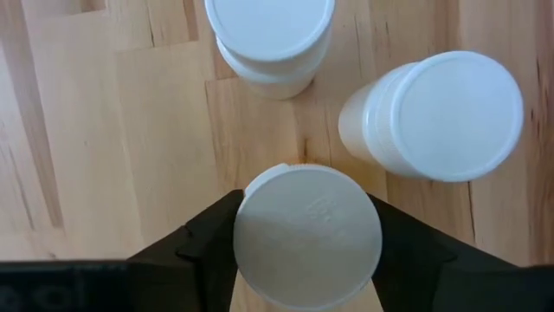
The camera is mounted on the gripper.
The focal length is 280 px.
For the log: distance between the bottle seen at (308, 236) and the point at (525, 276)? A rough figure will do. Use a full sentence. The point at (525, 276) lies at a distance from the bottle seen at (308, 236) of about 5 centimetres.
Which is farther away in this picture, the point at (525, 276) or the point at (316, 263)? Use a full sentence. Of the point at (525, 276) and the point at (316, 263), the one with the larger depth is the point at (316, 263).
Which sits in front relative to the camera, the bottle seen at (308, 236) or the point at (190, 173)? Use a full sentence. For the bottle seen at (308, 236) versus the point at (190, 173), closer to the camera is the bottle seen at (308, 236).
Seen from the camera, which is farther off, the point at (380, 34) or the point at (272, 179)? Use a full sentence. Ranking the point at (380, 34) and the point at (272, 179) by depth, the farther comes out as the point at (380, 34).
The point at (131, 100) is how far from the camera? A rough figure will do. Use a full sentence. The distance from the camera to the point at (131, 100) is 15 centimetres.
Camera distance of the point at (19, 275)? A rough figure will do. Use a full sentence. The camera is separated from the point at (19, 275) by 3 centimetres.
